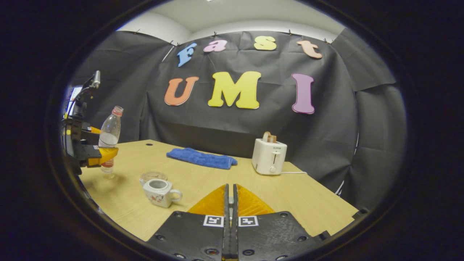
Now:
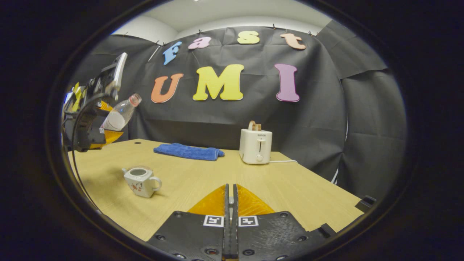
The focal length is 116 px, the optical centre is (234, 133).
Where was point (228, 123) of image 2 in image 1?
[243, 131]
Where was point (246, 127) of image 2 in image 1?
[261, 137]
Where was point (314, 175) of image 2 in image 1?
[321, 187]
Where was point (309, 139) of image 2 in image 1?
[320, 151]
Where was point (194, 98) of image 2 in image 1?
[209, 103]
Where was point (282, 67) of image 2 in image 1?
[299, 77]
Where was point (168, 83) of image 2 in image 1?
[182, 86]
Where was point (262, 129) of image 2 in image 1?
[277, 140]
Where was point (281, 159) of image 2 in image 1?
[292, 170]
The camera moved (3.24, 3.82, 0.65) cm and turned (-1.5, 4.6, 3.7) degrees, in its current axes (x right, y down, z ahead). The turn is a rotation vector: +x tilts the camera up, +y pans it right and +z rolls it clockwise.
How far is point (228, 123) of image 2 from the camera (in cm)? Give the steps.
Same point in image 1: (243, 131)
Lens distortion: small
Corrected for the turn = (243, 131) rotated by (1.5, -4.6, -3.7) degrees = (233, 128)
Shift in x = 233 - 228 = 5 px, too small to triangulate
Depth by eye ~ 72.9 cm
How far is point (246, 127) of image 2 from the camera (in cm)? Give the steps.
Same point in image 1: (261, 137)
Lens distortion: small
Corrected for the turn = (261, 137) rotated by (1.5, -4.6, -3.7) degrees = (251, 132)
Shift in x = 251 - 246 = 5 px, too small to triangulate
Depth by eye ~ 71.9 cm
